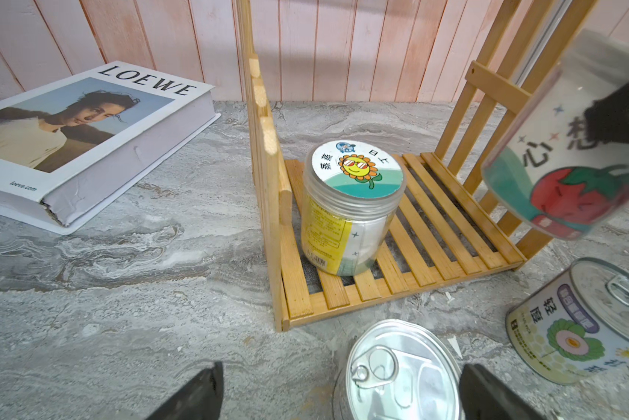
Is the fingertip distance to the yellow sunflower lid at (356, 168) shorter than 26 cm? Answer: yep
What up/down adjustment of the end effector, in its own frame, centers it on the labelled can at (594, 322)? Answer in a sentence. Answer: Move 4.9 cm down.
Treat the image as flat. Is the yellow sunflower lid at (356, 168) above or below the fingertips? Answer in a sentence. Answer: In the image, the yellow sunflower lid at (356, 168) is above the fingertips.
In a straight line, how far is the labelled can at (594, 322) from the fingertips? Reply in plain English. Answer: Distance from the fingertips to the labelled can at (594, 322): 20.2 cm.
